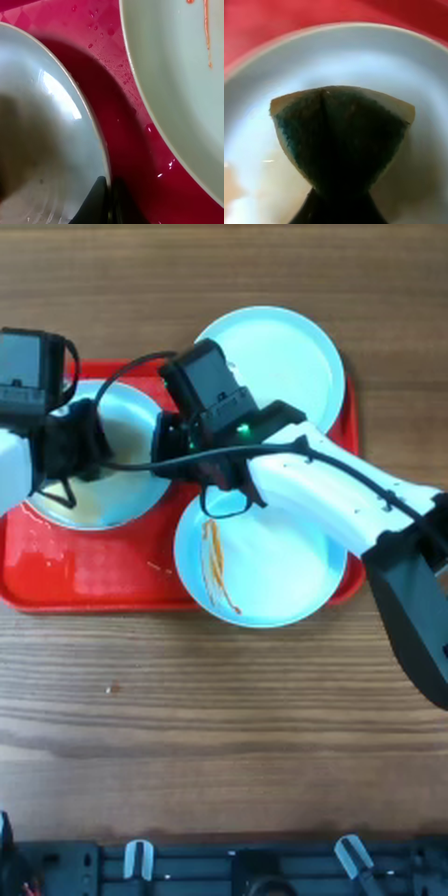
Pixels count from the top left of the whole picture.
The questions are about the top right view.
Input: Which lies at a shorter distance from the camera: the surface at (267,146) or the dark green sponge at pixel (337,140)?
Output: the dark green sponge at pixel (337,140)
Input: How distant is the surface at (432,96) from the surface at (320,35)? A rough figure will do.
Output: 3 inches
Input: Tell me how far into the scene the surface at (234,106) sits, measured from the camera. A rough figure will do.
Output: 4 inches
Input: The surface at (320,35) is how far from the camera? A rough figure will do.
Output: 4 inches
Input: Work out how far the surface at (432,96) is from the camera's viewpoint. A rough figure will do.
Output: 5 inches
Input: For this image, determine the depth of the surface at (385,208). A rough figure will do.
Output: 5 inches
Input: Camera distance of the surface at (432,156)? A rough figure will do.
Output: 5 inches
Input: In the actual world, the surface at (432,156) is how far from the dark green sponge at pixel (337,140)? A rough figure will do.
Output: 3 inches
